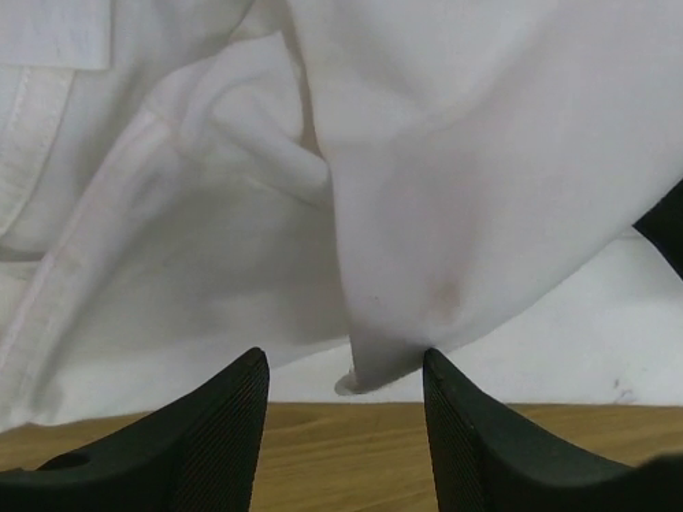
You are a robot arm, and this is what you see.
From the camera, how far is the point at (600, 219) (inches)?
5.5

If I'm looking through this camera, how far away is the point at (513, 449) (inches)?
3.0

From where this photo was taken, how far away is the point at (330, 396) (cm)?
19.2

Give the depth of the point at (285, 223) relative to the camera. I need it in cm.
15.4

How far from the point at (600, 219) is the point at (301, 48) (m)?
0.087

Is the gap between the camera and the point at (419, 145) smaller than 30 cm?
Yes.

